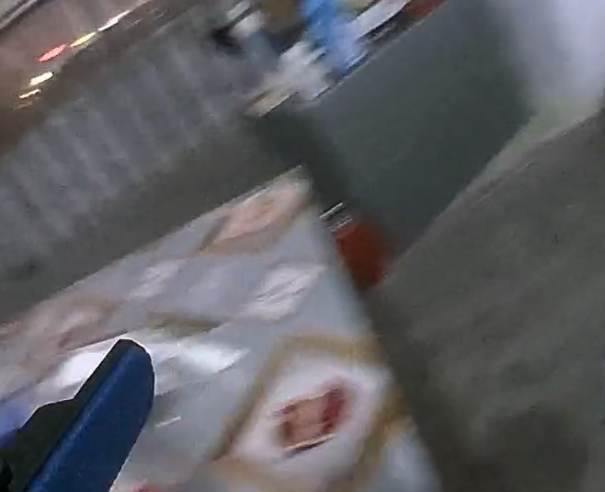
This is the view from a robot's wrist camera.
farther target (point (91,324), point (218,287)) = point (91,324)
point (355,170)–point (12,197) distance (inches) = 78.0
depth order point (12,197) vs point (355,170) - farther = point (12,197)
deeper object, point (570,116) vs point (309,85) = point (570,116)
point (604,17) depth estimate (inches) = 46.1
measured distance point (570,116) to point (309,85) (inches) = 27.7
